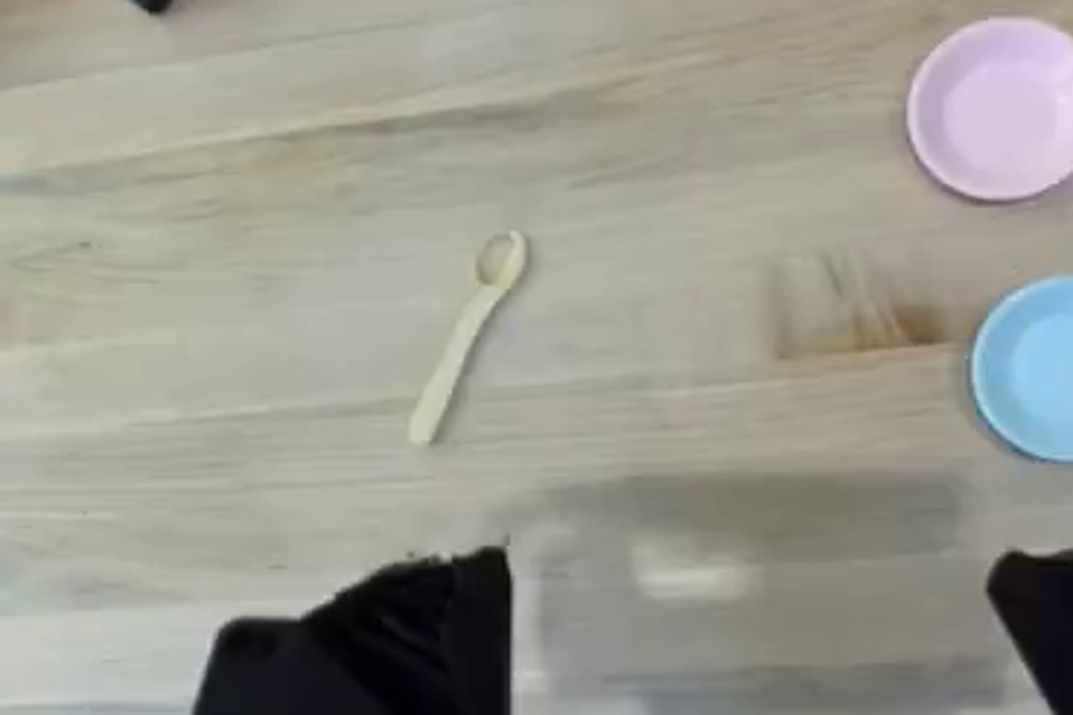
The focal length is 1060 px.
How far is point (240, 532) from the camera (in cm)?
52.0
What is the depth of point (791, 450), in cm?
47.5
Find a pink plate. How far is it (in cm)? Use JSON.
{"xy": [1007, 109], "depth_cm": 46.2}
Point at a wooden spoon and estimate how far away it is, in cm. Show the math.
Location: (465, 334)
Edges: (411, 443), (517, 231)
Size in the image = sqrt((517 - 411)**2 + (443 - 231)**2) = 237 px
True size ~ 11.2 cm
Distance from the camera = focal length * true size / size in the image = 1060 * 11.2 / 237 = 50.1 cm
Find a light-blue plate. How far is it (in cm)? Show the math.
Location: (1071, 366)
Edges: (1071, 275), (1071, 462)
Size in the image = 462 - 275 = 187 px
True size ~ 7.9 cm
Distance from the camera = focal length * true size / size in the image = 1060 * 7.9 / 187 = 44.8 cm
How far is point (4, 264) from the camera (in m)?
0.55
